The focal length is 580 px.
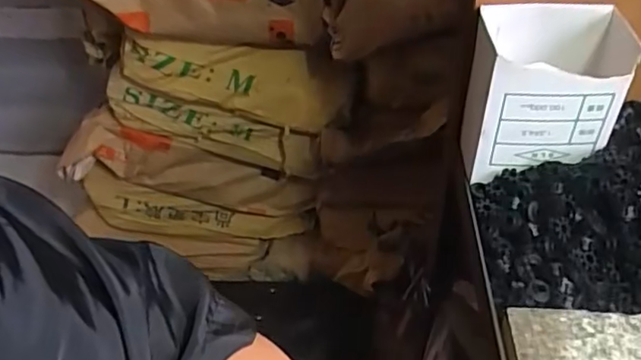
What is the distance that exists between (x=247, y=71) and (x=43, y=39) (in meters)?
0.89

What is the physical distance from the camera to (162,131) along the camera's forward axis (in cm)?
121.6

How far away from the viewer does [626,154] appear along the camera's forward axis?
1.624 feet

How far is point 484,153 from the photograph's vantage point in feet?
1.73

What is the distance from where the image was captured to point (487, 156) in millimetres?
528

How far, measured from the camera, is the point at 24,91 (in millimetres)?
1746

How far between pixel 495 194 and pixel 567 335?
147 mm

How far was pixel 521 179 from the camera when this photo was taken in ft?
1.72

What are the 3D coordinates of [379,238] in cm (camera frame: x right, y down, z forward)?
(13.4, 13.0, 132.8)

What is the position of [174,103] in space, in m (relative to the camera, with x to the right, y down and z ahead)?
(-0.294, -0.155, 1.158)

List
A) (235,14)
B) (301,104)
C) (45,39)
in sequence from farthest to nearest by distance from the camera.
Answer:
1. (45,39)
2. (301,104)
3. (235,14)

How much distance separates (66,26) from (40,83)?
0.775 ft

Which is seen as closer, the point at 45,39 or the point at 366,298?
the point at 366,298

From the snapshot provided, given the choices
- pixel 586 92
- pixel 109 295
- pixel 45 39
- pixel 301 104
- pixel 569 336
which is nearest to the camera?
pixel 109 295

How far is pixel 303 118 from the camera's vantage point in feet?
3.62

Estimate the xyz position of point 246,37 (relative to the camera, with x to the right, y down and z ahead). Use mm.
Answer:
(-132, -254, 1015)

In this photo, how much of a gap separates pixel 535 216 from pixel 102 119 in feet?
3.34

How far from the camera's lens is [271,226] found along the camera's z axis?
1.39 metres

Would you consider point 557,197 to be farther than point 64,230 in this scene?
Yes

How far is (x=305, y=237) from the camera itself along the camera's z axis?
1.42 m

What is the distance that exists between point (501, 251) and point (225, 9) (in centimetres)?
67.6

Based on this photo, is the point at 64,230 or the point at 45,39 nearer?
the point at 64,230

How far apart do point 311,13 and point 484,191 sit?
535mm
